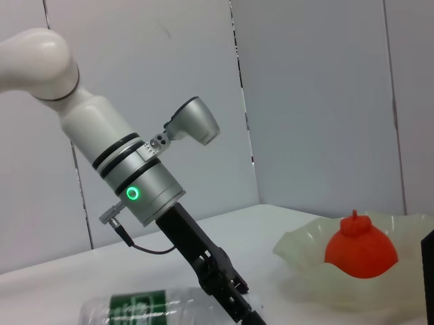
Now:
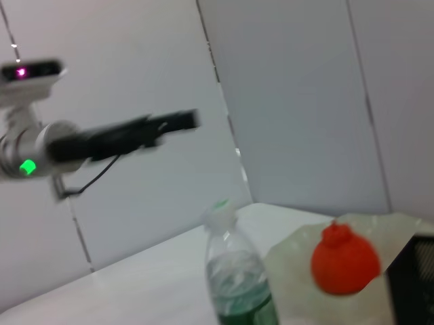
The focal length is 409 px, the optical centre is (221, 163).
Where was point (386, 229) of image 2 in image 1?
[404, 229]
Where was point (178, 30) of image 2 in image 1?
[208, 22]
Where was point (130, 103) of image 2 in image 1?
[152, 85]
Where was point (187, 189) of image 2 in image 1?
[196, 180]
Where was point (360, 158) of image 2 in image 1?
[380, 161]
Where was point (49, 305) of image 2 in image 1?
[46, 274]
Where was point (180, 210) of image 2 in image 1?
[187, 201]
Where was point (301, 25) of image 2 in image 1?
[335, 24]
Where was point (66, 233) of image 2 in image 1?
[71, 206]
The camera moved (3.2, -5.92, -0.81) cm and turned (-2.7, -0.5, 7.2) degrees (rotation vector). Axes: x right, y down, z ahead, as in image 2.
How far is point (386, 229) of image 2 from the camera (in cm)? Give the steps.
In image 1: (404, 229)
Lens distortion: small
With the camera's turn undone = (404, 229) rotated by (2.7, 0.5, -7.2) degrees = (413, 186)
Parallax in y = 186 - 229 = -43 px
Pixels from centre = 186 - 163 = 23 px
Depth = (focal length * move down - pixels from centre * move ahead) / parallax = (409 * (-5.92) - 23 * (-0.81)) / (-43) = (-2421.28 - (-18.63)) / (-43) = -2402.65 / (-43) = 55.9 cm
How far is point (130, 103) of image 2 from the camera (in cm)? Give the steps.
In image 1: (152, 85)
Lens distortion: small
With the camera's turn undone = (152, 85) rotated by (2.7, 0.5, -7.2) degrees = (144, 74)
Parallax in y = 74 - 103 = -29 px
Pixels from centre = 74 - 163 = -89 px
Depth = (focal length * move down - pixels from centre * move ahead) / parallax = (409 * (-5.92) - (-89) * (-0.81)) / (-29) = (-2421.28 - 72.09) / (-29) = -2493.37 / (-29) = 86.0 cm
